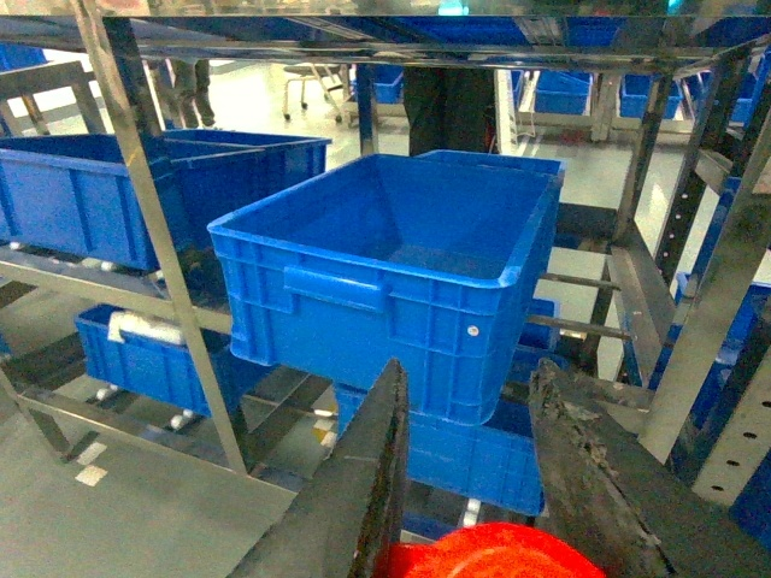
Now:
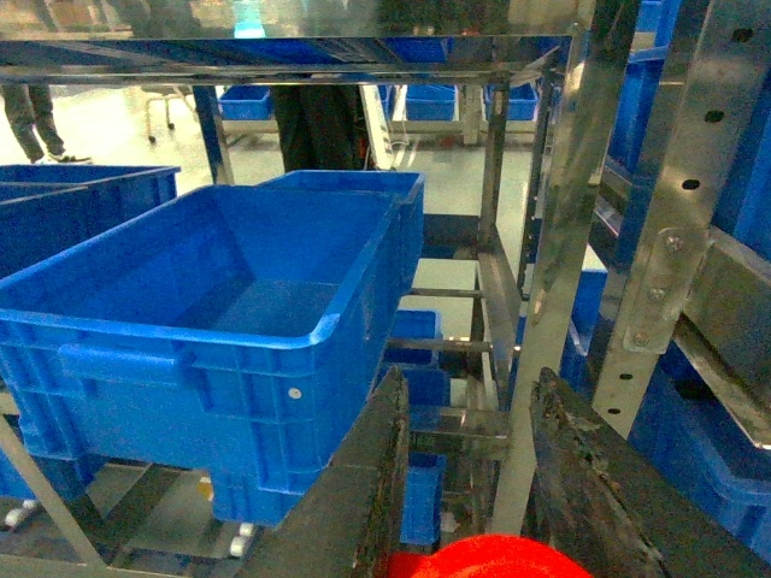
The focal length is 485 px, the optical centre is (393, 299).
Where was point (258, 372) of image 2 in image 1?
[446, 307]
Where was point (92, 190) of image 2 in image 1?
[265, 153]
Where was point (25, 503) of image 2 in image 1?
[185, 413]
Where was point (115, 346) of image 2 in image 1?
[328, 270]
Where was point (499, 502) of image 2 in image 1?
hidden
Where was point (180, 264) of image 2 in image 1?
[345, 221]
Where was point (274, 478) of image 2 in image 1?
[435, 405]
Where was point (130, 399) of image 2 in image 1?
[328, 318]
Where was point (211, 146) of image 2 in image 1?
[364, 121]
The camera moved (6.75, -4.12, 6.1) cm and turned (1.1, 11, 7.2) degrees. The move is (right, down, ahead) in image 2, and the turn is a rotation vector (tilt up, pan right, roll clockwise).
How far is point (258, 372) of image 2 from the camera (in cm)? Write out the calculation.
Same point in image 1: (446, 307)
Lens distortion: small
Without the rotation = (446, 307) rotated by (-1.1, -11, -7.2) degrees = (354, 315)
Parallax in x = 354 - 258 = 96 px
Pixels from centre = 354 - 393 = -39 px
Depth = (focal length * move right - pixels from centre * move ahead) / parallax = (485 * 6.75 - (-39) * 6.1) / 96 = (3273.75 - (-237.9)) / 96 = 3511.65 / 96 = 36.6 cm
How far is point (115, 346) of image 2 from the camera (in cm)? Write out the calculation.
Same point in image 1: (328, 270)
Lens distortion: small
Without the rotation = (328, 270) rotated by (-1.1, -11, -7.2) degrees = (227, 293)
Parallax in x = 227 - 115 = 112 px
Pixels from centre = 227 - 393 = -166 px
Depth = (focal length * move right - pixels from centre * move ahead) / parallax = (485 * 6.75 - (-166) * 6.1) / 112 = (3273.75 - (-1012.6)) / 112 = 4286.35 / 112 = 38.3 cm
